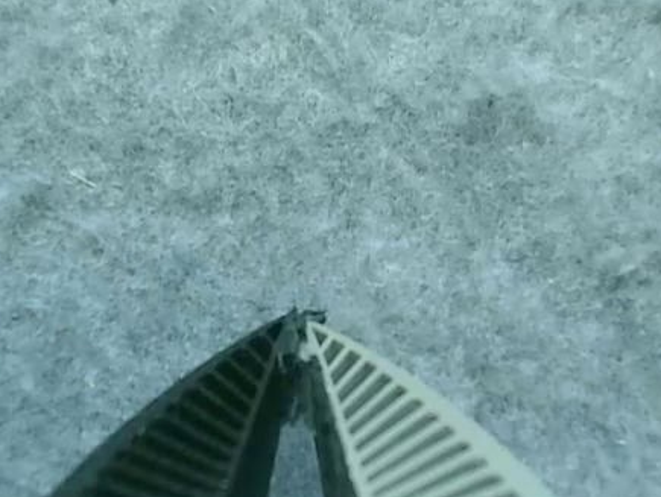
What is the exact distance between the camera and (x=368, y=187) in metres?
0.142

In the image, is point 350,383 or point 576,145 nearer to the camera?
point 350,383

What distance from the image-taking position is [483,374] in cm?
13.9

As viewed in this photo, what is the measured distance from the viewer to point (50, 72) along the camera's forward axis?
0.147 metres

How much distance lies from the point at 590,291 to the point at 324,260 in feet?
0.178

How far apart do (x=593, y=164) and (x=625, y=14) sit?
0.033 meters

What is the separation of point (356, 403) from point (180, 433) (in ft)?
0.088

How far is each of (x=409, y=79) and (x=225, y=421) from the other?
8.0 cm

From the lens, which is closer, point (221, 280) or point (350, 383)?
point (350, 383)

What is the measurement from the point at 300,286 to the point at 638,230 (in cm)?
7.0

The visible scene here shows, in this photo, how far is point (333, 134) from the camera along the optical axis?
0.471 ft

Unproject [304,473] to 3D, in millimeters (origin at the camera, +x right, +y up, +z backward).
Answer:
(-5, -45, -139)

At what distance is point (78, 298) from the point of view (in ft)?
0.469

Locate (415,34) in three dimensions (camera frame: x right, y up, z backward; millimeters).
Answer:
(18, 46, -144)

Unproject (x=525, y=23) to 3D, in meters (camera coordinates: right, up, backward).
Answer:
(0.041, 0.048, -0.144)

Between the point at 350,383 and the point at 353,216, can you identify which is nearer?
the point at 350,383

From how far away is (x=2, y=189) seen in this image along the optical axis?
14.5cm

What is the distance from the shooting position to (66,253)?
14.4 centimetres

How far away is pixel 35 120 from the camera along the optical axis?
14.6 cm

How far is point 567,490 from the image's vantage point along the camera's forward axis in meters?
0.136

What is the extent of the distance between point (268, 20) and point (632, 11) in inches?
3.05
